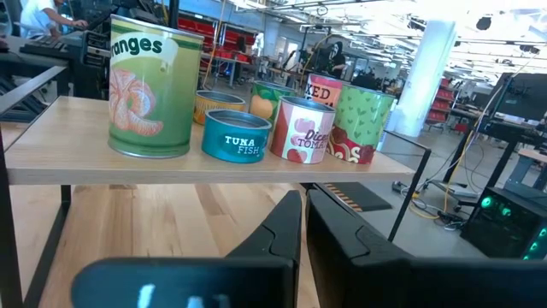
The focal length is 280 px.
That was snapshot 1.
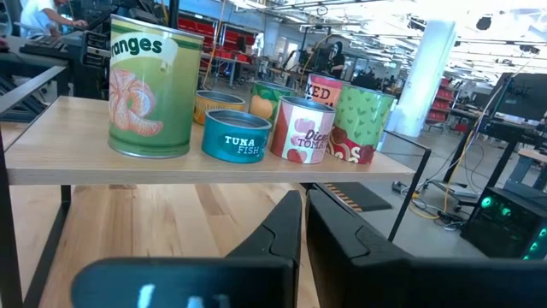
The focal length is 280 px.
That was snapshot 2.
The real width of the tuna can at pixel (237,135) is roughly 65 mm.
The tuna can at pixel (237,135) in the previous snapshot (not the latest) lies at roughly 262 mm from the camera.
